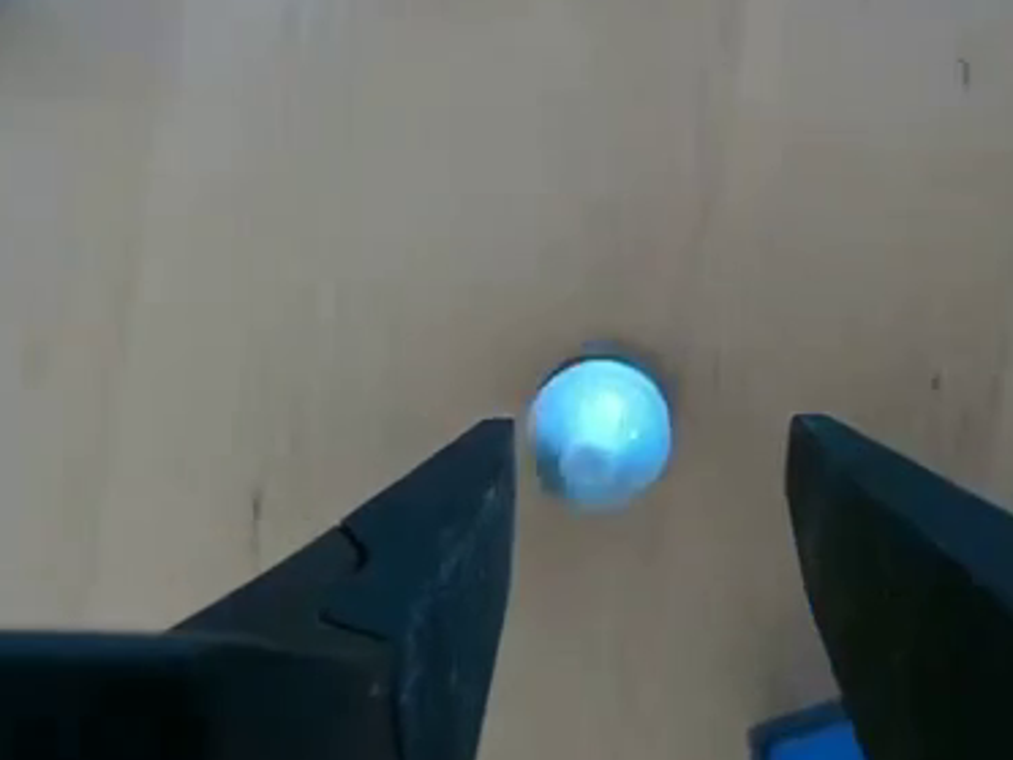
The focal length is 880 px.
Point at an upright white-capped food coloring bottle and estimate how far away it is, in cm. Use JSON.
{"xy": [603, 431], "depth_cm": 10.1}
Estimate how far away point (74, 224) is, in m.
0.148
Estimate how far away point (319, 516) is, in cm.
14.4
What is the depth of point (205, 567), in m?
0.147
